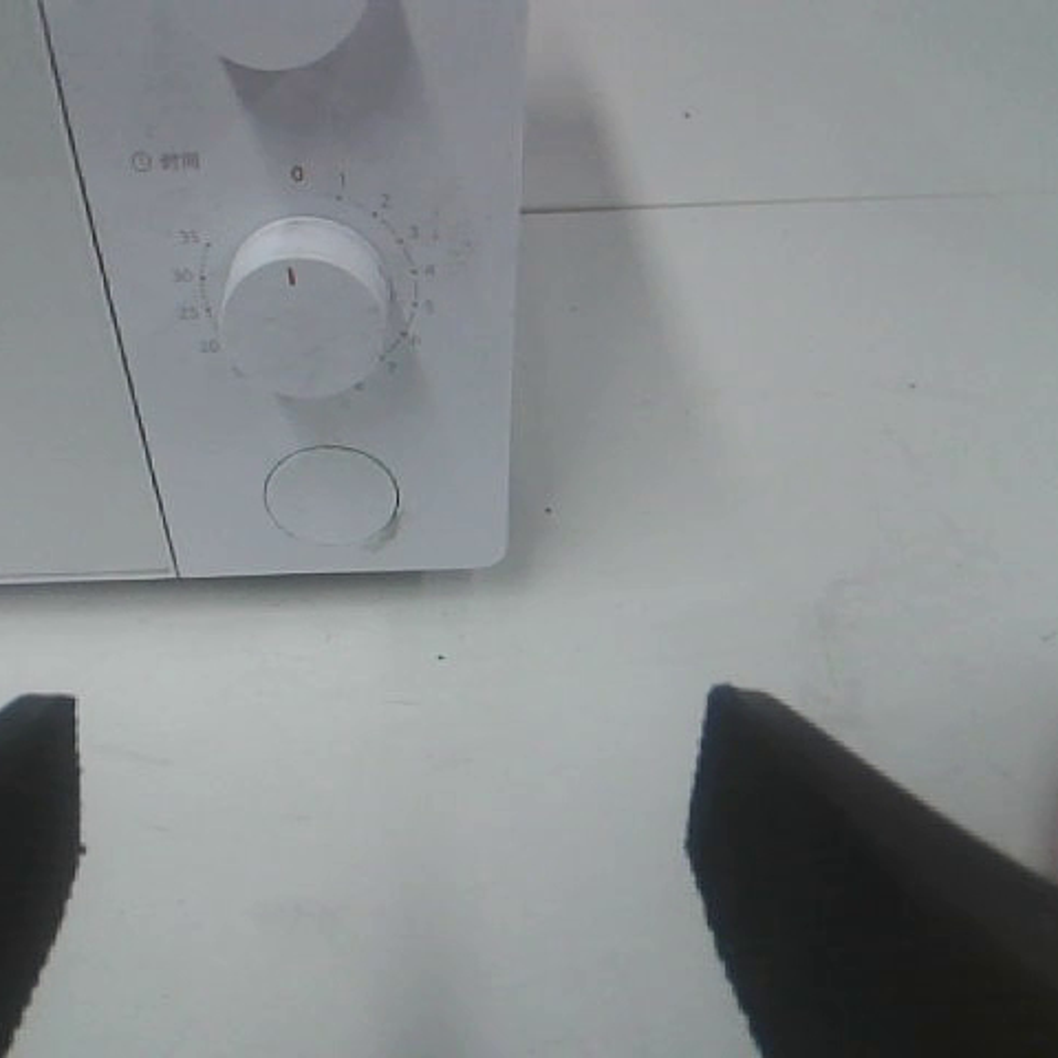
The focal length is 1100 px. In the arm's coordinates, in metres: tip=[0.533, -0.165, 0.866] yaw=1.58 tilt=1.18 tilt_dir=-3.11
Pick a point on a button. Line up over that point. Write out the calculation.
Button: pixel (333, 497)
Spot straight below the gripper: below the picture
Offset right in the picture ≈ -0.014 m
Offset up in the picture ≈ 0.143 m
Picture right, in the arm's axes = (cos(yaw), sin(yaw)) = (cos(1.58), sin(1.58)) = (-0.009, 1.000)
Picture up, in the arm's axes = (-sin(yaw), cos(yaw)) = (-1.000, -0.009)
Move = offset right · picture right + offset up · picture up = -0.014 · (-0.009, 1.000) + 0.143 · (-1.000, -0.009) = (-0.143, -0.015) m
Target = tip + move = (0.533, -0.165) + (-0.143, -0.015) = (0.390, -0.180) m
Distance to move = √((-0.143)² + (-0.015)²) = 0.144 m
Lined up already (within 0.02 m)? 0.144 ≥ 0.02, so no
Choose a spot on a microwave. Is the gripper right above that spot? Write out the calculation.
Microwave: pixel (69, 287)
Spot straight below the gripper: below the picture
Offset right in the picture ≈ -0.071 m
Offset up in the picture ≈ 0.149 m
Picture right, in the arm's axes = (cos(yaw), sin(yaw)) = (cos(1.58), sin(1.58)) = (-0.009, 1.000)
Picture up, in the arm's axes = (-sin(yaw), cos(yaw)) = (-1.000, -0.009)
Move = offset right · picture right + offset up · picture up = -0.071 · (-0.009, 1.000) + 0.149 · (-1.000, -0.009) = (-0.148, -0.072) m
Target = tip + move = (0.533, -0.165) + (-0.148, -0.072) = (0.385, -0.237) m
Distance to move = √((-0.148)² + (-0.072)²) = 0.165 m
Lined up (within 0.02 m)? 0.165 ≥ 0.02, so no
